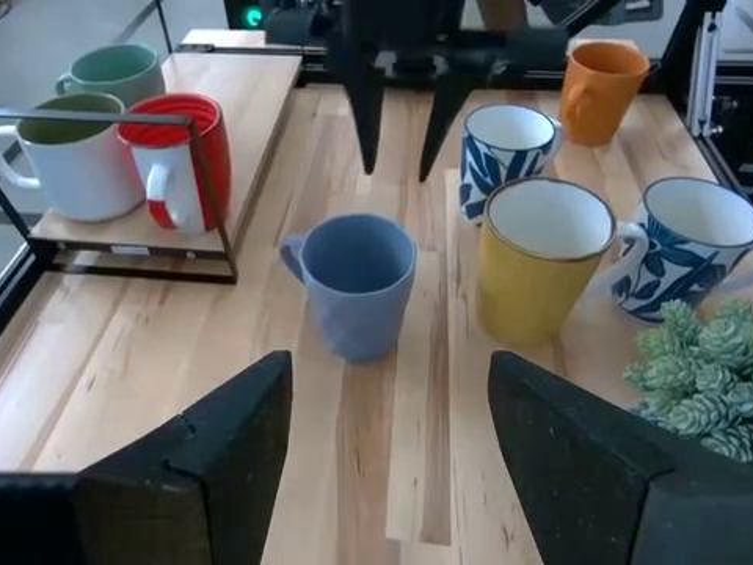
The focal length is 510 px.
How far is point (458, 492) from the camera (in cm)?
35.9
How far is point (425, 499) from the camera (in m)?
0.36
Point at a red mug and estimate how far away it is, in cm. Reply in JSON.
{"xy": [179, 204], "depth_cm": 42.2}
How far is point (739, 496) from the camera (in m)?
0.05
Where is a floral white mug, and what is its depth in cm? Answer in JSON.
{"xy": [702, 222], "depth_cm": 41.7}
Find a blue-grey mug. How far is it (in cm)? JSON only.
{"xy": [353, 259], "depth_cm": 43.8}
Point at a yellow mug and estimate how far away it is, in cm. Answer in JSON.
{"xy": [552, 228], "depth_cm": 40.8}
